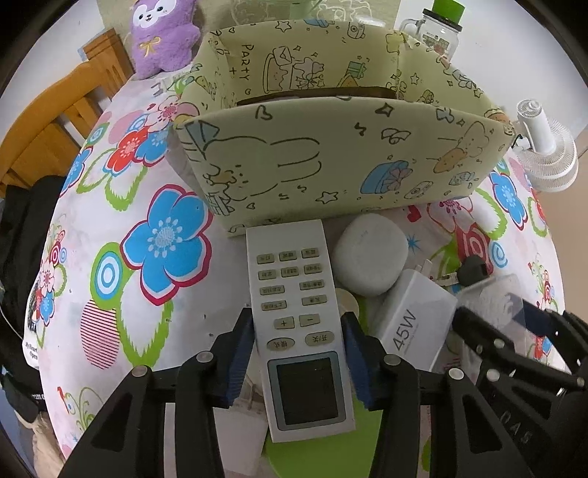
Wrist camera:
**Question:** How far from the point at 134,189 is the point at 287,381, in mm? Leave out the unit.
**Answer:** 204

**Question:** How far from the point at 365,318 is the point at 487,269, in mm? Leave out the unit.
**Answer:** 130

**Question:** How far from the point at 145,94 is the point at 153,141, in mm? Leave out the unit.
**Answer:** 156

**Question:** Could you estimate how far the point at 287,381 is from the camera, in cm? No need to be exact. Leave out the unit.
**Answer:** 10

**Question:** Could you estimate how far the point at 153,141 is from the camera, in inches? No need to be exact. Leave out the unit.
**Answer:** 7

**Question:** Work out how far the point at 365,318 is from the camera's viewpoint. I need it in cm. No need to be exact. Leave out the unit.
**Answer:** 14

